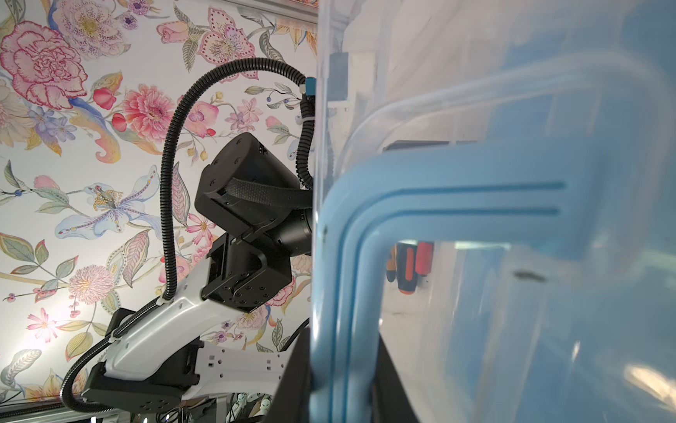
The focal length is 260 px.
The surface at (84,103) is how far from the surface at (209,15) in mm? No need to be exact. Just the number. 362
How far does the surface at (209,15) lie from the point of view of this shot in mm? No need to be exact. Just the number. 645
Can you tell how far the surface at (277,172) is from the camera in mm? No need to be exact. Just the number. 221
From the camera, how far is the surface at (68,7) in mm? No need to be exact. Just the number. 563
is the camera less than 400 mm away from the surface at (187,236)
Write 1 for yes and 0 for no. 0
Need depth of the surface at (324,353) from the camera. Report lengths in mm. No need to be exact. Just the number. 73
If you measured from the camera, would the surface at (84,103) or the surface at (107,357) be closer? surface at (107,357)
